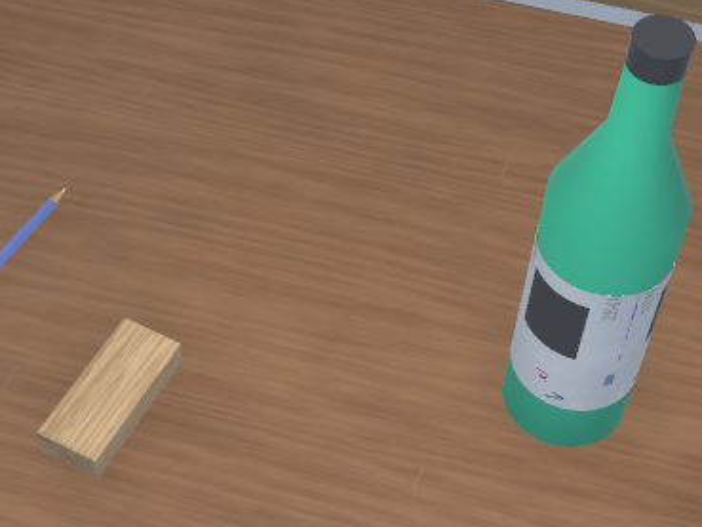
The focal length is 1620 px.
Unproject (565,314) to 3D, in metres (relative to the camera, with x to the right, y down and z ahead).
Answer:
(0.117, 0.028, 0.888)

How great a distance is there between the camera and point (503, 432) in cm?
98.6

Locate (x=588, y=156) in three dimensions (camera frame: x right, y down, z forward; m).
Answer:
(0.120, -0.054, 0.829)

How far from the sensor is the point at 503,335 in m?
1.031

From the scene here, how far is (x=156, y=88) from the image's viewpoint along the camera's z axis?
115.2 centimetres

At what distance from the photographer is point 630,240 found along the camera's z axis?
0.833 meters

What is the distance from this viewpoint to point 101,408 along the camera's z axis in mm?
956

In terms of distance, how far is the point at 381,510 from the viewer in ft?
3.109

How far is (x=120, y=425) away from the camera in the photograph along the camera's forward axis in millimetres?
950

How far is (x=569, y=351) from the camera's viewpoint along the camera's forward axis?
0.908 m

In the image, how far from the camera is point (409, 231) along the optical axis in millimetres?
1081
